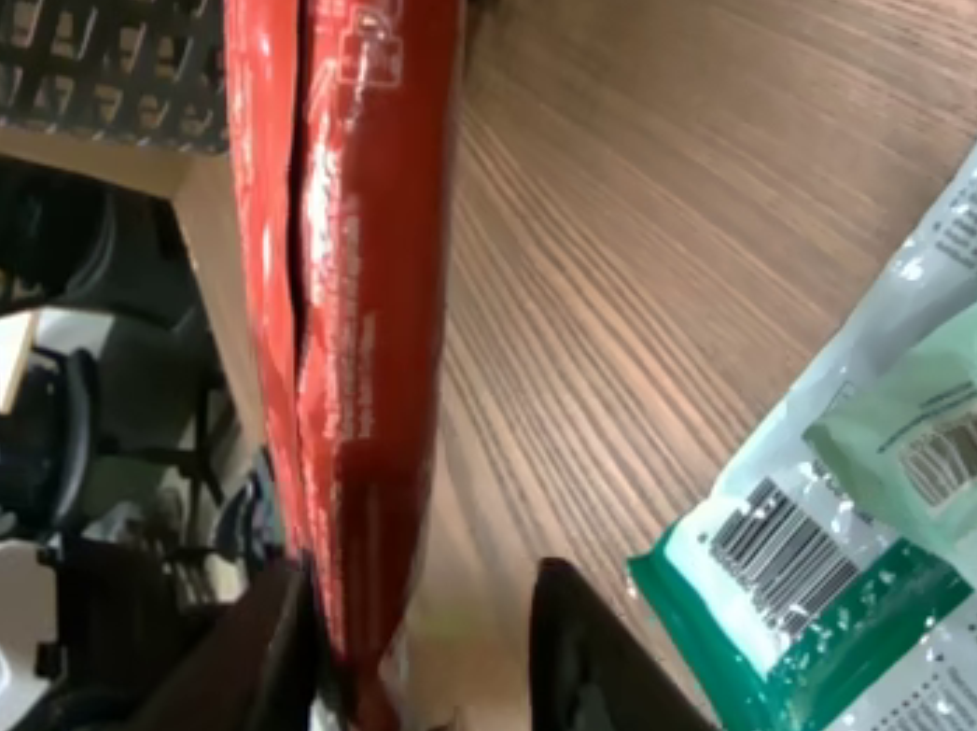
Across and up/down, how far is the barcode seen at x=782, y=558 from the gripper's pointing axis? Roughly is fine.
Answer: You'd move 10 cm to the right and 11 cm down.
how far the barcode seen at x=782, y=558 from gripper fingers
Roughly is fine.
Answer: That's about 20 cm.
